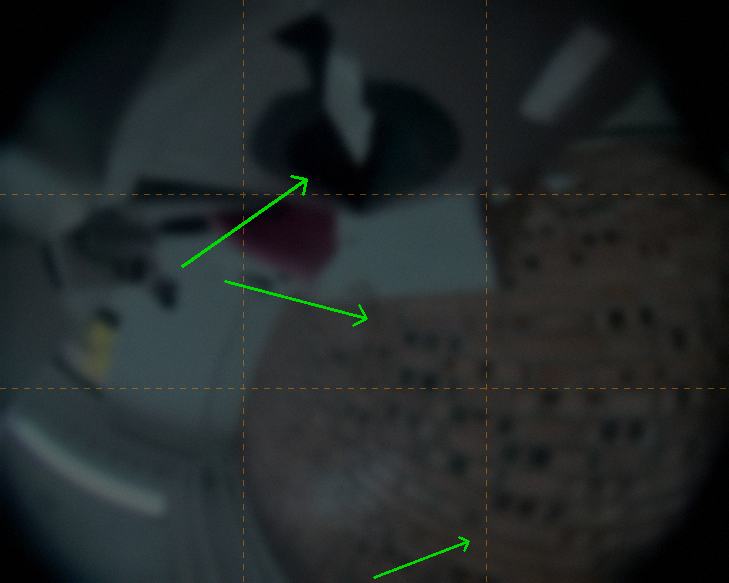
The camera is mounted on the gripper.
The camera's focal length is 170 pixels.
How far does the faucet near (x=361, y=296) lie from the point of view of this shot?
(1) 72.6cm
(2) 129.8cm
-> 1
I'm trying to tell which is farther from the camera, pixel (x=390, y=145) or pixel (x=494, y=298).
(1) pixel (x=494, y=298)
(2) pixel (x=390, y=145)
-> 1
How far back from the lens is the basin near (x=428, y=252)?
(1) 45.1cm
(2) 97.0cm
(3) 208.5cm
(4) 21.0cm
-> 1
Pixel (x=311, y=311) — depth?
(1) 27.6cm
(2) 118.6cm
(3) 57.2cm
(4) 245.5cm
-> 2
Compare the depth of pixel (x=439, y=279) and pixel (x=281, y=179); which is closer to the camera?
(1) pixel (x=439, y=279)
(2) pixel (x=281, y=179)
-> 2
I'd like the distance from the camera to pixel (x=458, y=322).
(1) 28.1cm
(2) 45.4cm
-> 2
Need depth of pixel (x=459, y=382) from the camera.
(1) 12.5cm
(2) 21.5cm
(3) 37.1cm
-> 3
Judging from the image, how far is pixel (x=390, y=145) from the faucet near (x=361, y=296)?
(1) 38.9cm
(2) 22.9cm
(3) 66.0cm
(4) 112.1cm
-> 3
